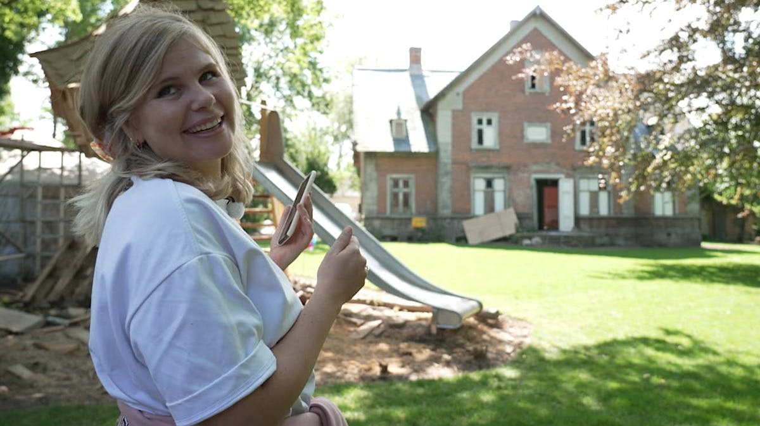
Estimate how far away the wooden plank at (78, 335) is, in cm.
769.1
